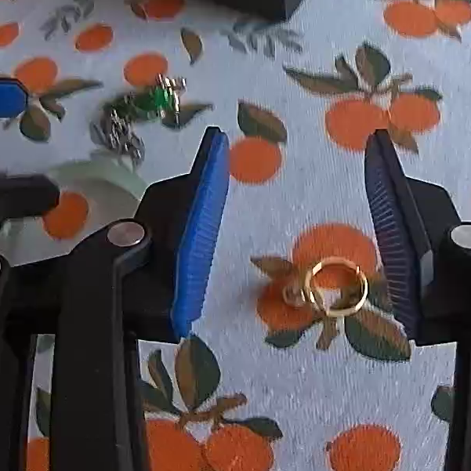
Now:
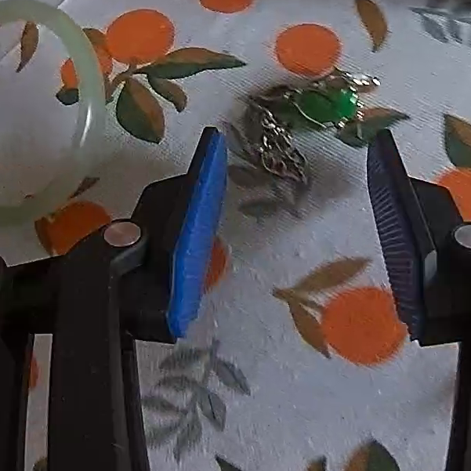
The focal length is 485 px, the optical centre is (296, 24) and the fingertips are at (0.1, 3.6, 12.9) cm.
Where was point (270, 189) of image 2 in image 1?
[117, 163]
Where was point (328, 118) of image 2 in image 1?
[154, 112]
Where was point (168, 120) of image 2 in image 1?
[53, 127]
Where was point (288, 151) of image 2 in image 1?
[129, 136]
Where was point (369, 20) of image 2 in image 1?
[190, 45]
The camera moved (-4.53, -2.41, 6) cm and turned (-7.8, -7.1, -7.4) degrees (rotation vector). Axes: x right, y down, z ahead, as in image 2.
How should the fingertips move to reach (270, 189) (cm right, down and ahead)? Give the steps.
Match in image 1: (117, 163)
Lens distortion: large, but it mostly cancels out here
Corrected for the turn = (117, 163) rotated by (7.8, 7.1, 7.4) degrees = (175, 71)
Parallax in y = 71 − 189 = -118 px
Pixels from centre = 71 − 24 = 47 px
Depth = (focal length × move down − pixels from centre × move ahead) / parallax = (485 × (-2.41) − 47 × 6) / (-118) = (-1168.85 − 282) / (-118) = -1450.85 / (-118) = 12.3 cm
Right of the camera ≈ -0.7 cm
Down from the camera ≈ 4.4 cm
Offset = (right, down, depth) − fingertips = (-0.7, 4.4, 12.3) − (0.1, 3.6, 12.9) = (-0.8, 0.8, -0.6) cm
Is that point where the fingertips would close? yes
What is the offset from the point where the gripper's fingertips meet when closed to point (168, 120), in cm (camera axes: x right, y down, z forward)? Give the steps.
Match in image 1: (53, 127)
Lens distortion: large, but it mostly cancels out here
Corrected for the turn = (53, 127) rotated by (7.8, 7.1, 7.4) degrees = (121, 30)
Parallax in y = 30 − 120 = -90 px
Pixels from centre = 30 − 24 = 6 px
Depth = (focal length × move down − pixels from centre × move ahead) / parallax = (485 × (-2.41) − 6 × 6) / (-90) = (-1168.85 − 36) / (-90) = -1204.85 / (-90) = 13.4 cm
Right of the camera ≈ -3.7 cm
Down from the camera ≈ 2.7 cm
Offset = (right, down, depth) − fingertips = (-3.7, 2.7, 13.4) − (0.1, 3.6, 12.9) = (-3.8, -0.9, 0.5) cm
Is that point where the fingertips would close? maybe
